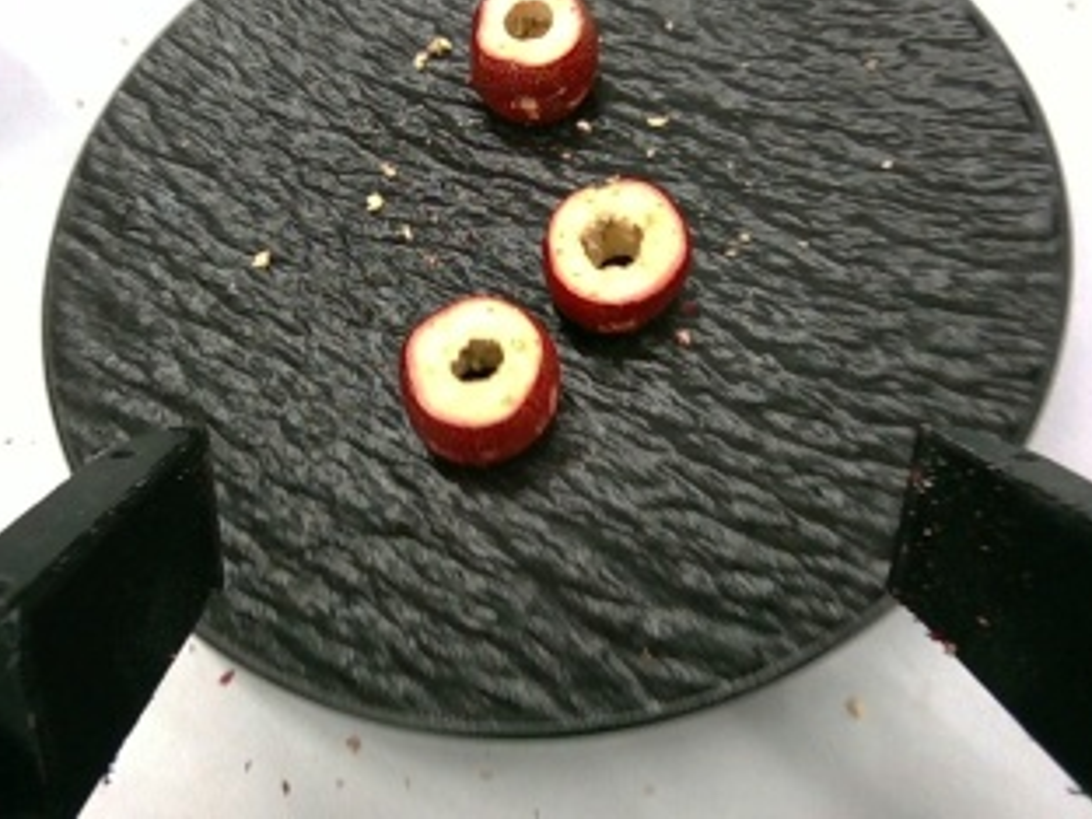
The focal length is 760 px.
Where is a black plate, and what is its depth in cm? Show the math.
Location: (582, 589)
Edge pixels: (50, 357), (1051, 357)
Size in pixels = 1051 - 50 = 1001 px
True size ≈ 19.2 cm
Depth = focal length · true size / size in pixels = 760 · 19.2 / 1001 = 14.6 cm
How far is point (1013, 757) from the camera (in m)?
0.128
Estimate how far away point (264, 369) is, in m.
0.165
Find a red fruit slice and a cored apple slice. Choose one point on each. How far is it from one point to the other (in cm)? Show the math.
Red fruit slice: at (533, 36), depth ≈ 17.1 cm
Cored apple slice: at (477, 369), depth ≈ 14.3 cm
Difference across the image ≈ 7.7 cm
Depth difference = 17.1 - 14.3 = 2.8 cm
Distance = √(difference across the image² + depth difference²) = √(7.7² + 2.8²) = 8.2 cm
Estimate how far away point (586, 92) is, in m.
0.172
